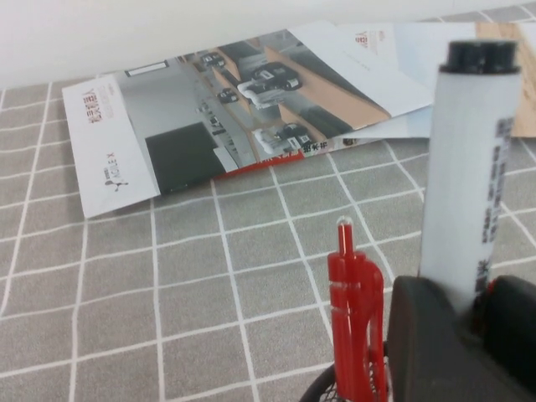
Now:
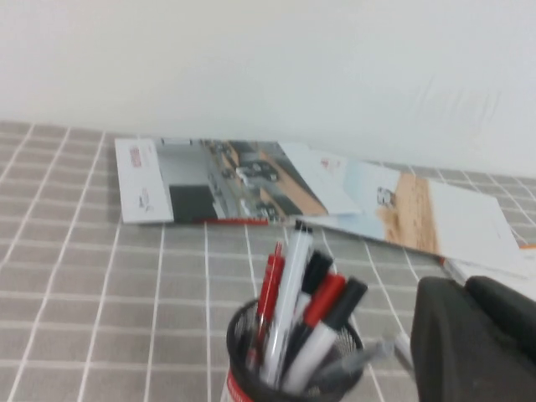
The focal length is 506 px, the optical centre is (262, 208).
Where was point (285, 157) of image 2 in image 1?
[303, 49]
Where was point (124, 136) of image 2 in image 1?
[78, 80]
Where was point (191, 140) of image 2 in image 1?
[166, 60]
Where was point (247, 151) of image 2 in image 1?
[247, 54]
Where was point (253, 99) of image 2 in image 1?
out of view
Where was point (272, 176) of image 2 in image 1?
[292, 81]
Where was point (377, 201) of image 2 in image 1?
hidden
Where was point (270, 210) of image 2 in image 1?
[301, 137]
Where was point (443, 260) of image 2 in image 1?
out of view
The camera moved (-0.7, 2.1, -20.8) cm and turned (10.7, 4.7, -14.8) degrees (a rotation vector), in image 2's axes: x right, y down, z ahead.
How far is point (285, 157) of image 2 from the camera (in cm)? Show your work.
Same point in image 1: (303, 49)
Lens distortion: small
Without the rotation = (303, 49) rotated by (-10.7, -4.7, 14.8) degrees = (287, 157)
Disparity in x = 287 − 285 = 2 px, too small to triangulate
Depth by eye ≈ 73.3 cm
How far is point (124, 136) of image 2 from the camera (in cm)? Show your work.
Same point in image 1: (78, 80)
Lens distortion: small
Without the rotation = (78, 80) rotated by (-10.7, -4.7, 14.8) degrees = (65, 126)
Disparity in x = 65 − 124 = -59 px
Pixels from centre = 65 − 262 = -197 px
Depth = (focal length × move right − pixels from centre × move ahead) / disparity = (506 × (-0.7) − (-197) × (-20.8)) / (-59) = (-354.2 − 4097.6) / (-59) = -4451.8 / (-59) = 75.5 cm
